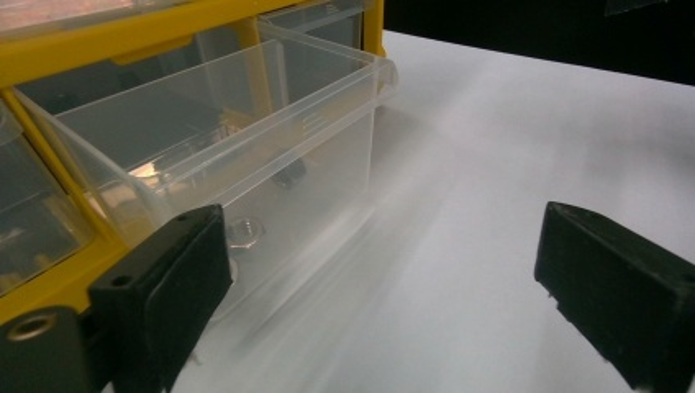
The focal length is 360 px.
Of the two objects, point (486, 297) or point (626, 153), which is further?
point (626, 153)

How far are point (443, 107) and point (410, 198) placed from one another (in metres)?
0.14

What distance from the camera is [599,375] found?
0.511 ft

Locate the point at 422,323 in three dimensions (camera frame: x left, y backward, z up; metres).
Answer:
(-0.037, -0.175, -0.063)

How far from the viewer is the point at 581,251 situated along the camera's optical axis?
0.08 meters

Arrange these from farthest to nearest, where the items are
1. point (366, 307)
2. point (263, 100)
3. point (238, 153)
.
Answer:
point (263, 100)
point (366, 307)
point (238, 153)

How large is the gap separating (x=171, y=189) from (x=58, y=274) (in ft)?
0.42

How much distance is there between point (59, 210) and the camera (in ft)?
0.54

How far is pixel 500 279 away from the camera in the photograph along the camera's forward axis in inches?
7.65

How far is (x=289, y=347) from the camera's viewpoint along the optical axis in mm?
166

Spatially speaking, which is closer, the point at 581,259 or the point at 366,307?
the point at 581,259

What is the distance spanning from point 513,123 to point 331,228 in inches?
8.05

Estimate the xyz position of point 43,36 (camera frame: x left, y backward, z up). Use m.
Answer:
(0.119, -0.138, 0.063)

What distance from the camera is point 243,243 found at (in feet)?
0.50

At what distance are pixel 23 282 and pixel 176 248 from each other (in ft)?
0.51

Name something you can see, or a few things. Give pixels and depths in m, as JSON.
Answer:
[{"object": "drawer", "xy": [246, 154], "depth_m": 0.113}, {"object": "small metal nut", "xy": [245, 231], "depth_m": 0.147}]

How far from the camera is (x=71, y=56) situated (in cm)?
14.1

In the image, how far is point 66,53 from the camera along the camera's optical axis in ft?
0.46
